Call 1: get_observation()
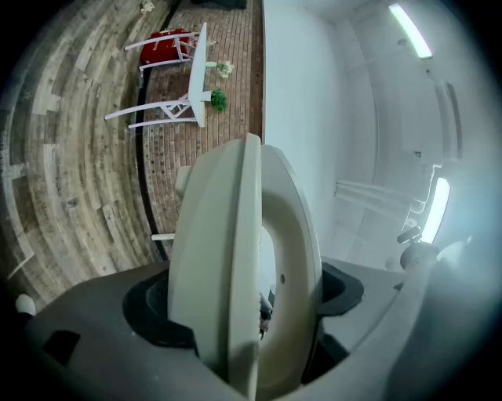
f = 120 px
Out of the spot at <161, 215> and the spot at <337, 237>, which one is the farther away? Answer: That would be the spot at <337, 237>.
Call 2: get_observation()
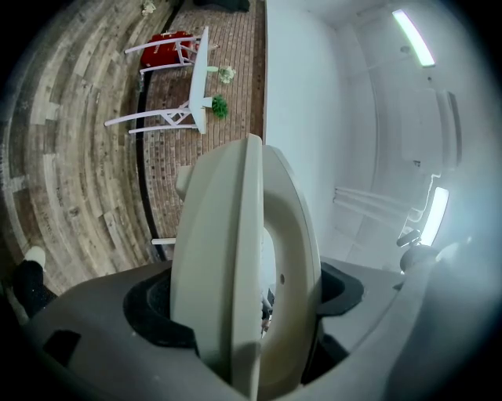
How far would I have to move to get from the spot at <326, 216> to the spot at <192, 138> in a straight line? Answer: 228.6 cm or so.
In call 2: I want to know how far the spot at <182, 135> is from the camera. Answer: Approximately 104.8 cm.
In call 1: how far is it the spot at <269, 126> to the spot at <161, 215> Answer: Estimated: 161.2 cm.
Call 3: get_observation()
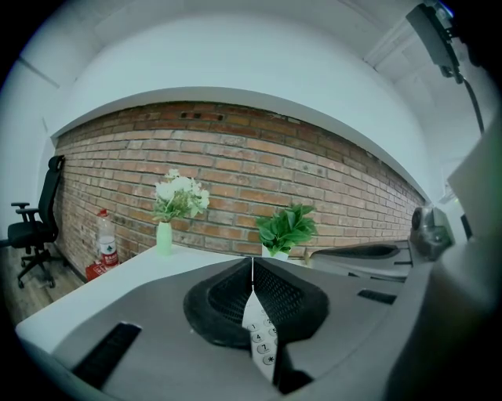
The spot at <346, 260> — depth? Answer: I'd say 9.0 cm.
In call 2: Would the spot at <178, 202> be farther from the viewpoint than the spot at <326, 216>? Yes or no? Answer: no
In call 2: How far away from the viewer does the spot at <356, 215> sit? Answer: 157.3 cm.
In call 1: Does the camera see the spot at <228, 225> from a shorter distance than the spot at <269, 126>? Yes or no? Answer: yes
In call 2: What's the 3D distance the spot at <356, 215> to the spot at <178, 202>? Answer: About 261.4 cm.
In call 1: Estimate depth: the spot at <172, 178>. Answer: About 115.0 cm.
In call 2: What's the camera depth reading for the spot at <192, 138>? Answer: The depth is 108.8 cm.
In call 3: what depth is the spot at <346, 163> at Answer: Estimated at 56.0 cm.
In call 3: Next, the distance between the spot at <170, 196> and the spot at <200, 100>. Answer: That's roughly 48.2 cm.
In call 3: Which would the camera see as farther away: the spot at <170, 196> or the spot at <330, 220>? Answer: The farther one is the spot at <330, 220>.
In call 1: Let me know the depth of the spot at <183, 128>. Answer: Approximately 103.3 cm.
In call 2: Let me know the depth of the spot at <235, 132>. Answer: Roughly 120.6 cm.
